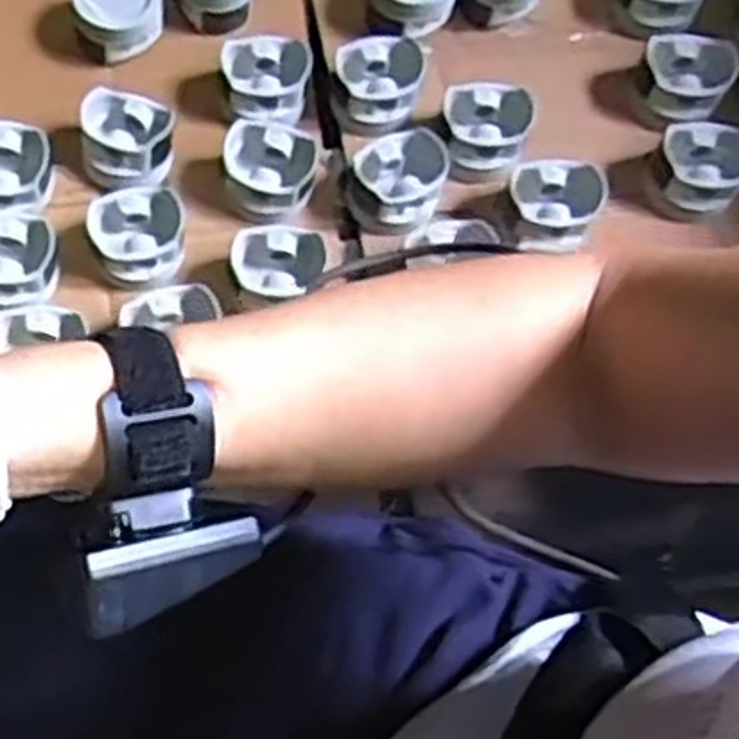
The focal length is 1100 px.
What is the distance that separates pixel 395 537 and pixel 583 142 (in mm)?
599

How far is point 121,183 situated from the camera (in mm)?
895

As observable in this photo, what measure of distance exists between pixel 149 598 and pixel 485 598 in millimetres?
211

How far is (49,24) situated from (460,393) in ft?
2.493

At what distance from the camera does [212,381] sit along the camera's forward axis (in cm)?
35.1

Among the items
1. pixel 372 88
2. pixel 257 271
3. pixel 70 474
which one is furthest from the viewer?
pixel 372 88

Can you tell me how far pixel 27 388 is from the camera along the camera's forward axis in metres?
0.323

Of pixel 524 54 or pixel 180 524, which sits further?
pixel 524 54

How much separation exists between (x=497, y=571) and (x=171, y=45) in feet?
2.114

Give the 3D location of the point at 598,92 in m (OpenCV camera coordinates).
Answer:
(0.191, -0.235, 1.029)

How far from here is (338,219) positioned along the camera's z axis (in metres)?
0.965

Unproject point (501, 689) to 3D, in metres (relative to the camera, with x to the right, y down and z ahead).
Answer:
(0.053, 0.131, 0.452)

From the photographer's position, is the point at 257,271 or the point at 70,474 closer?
the point at 70,474

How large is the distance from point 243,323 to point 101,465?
67 millimetres

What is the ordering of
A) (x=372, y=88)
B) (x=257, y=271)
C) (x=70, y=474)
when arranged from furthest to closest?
(x=372, y=88), (x=257, y=271), (x=70, y=474)

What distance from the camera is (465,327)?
0.376 meters

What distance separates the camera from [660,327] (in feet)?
1.196

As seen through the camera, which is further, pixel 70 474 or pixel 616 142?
pixel 616 142

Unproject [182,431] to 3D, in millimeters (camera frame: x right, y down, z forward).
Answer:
(-59, 19, 339)

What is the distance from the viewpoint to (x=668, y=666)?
1.321 feet

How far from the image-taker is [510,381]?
384 millimetres

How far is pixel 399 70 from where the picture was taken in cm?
97.4

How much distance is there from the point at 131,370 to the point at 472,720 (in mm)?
203
